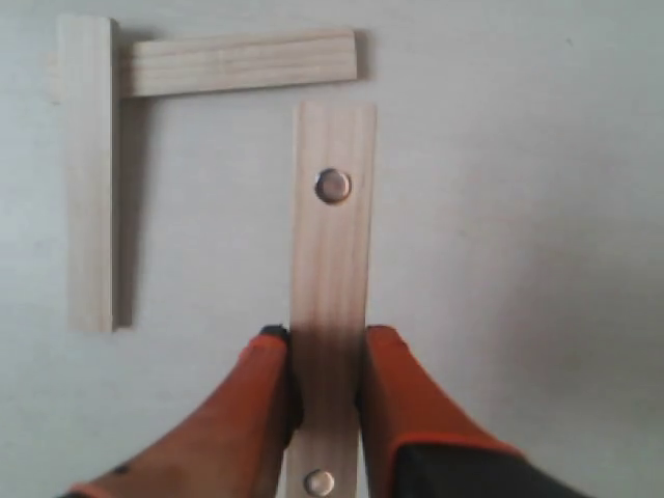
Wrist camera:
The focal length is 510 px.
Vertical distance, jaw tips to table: 7.4 cm
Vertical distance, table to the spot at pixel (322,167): 9.3 cm
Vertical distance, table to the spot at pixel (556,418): 0.0 cm
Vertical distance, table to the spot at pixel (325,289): 9.1 cm
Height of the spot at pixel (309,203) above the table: 9.3 cm
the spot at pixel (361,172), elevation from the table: 9.3 cm
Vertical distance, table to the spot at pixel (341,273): 9.1 cm
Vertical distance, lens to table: 19.2 cm
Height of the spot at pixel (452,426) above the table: 12.4 cm
